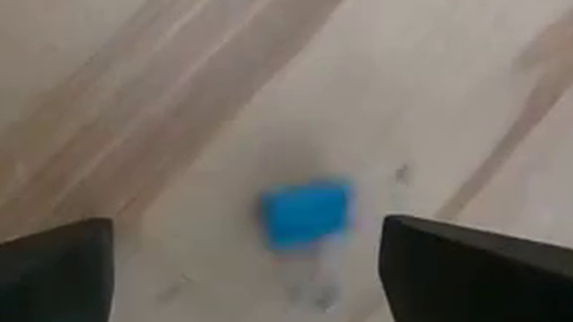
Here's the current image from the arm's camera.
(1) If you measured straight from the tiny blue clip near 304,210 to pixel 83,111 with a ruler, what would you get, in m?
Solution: Close to 0.043 meters.
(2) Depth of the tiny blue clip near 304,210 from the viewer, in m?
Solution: Depth: 0.119 meters.
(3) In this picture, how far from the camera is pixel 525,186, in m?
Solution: It's roughly 0.140 meters from the lens.
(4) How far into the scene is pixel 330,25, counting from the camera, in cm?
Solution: 11.6 centimeters from the camera.
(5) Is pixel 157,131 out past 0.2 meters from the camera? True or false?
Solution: False
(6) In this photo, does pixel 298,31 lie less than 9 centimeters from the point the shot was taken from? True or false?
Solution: False
